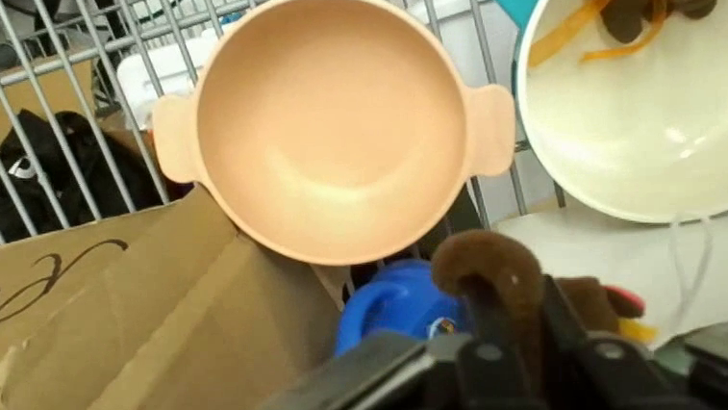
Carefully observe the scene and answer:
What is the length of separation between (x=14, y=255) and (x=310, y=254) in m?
0.163

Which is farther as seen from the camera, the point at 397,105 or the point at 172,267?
the point at 397,105

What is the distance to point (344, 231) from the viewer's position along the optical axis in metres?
0.338

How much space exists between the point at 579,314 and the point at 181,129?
8.21 inches

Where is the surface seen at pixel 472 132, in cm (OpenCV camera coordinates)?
(4.5, -3.0, 28.9)

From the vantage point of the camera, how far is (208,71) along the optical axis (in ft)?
0.990

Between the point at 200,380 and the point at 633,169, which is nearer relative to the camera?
the point at 200,380

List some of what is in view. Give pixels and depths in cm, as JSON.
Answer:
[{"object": "cream-and-teal bowl", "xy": [691, 116], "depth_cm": 31.6}, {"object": "orange ribbon", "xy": [581, 22], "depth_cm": 29.9}]

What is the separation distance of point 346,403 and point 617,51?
0.251 meters

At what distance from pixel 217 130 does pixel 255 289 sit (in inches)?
2.86

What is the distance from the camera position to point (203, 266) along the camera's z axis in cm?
29.0

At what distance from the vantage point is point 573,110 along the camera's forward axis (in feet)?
1.032

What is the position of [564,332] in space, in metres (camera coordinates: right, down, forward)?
(0.039, 0.025, 0.136)

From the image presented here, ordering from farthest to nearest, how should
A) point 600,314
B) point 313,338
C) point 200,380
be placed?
point 313,338
point 200,380
point 600,314

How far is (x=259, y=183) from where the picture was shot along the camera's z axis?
0.338 m

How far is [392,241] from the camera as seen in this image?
32.5 cm

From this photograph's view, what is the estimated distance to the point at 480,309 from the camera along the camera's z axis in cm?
15.0

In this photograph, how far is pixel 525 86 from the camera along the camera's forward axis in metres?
0.278
